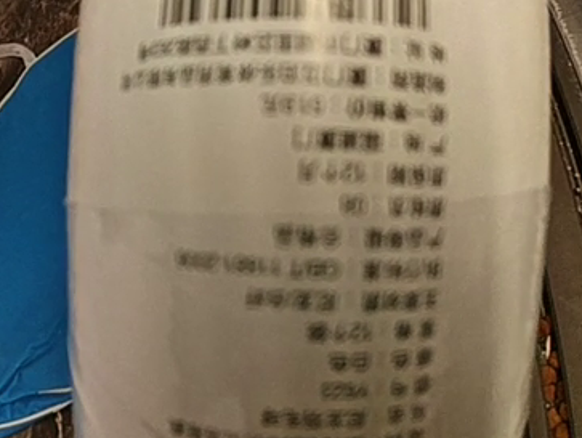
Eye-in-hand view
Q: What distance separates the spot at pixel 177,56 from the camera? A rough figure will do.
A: In camera coordinates, the spot at pixel 177,56 has a depth of 4 cm.
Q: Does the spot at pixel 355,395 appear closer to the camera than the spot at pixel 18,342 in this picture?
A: yes
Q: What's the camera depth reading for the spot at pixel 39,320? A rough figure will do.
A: Seen from the camera, the spot at pixel 39,320 lies at a depth of 28 cm.
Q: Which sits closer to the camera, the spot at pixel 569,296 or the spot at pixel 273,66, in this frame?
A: Weighing the spot at pixel 569,296 against the spot at pixel 273,66 for camera distance, the nearer is the spot at pixel 273,66.
